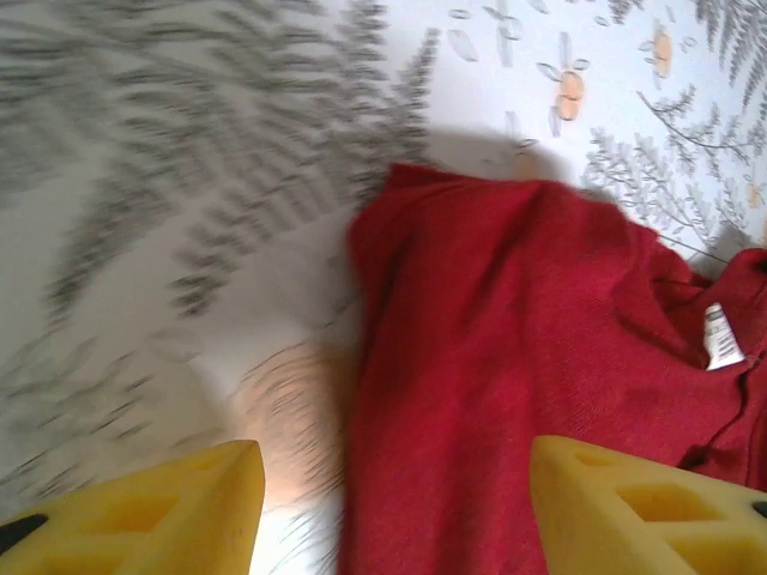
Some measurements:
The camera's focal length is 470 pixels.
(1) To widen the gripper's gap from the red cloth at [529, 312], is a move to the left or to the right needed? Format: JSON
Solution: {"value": "left"}
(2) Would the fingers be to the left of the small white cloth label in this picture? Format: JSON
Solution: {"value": true}
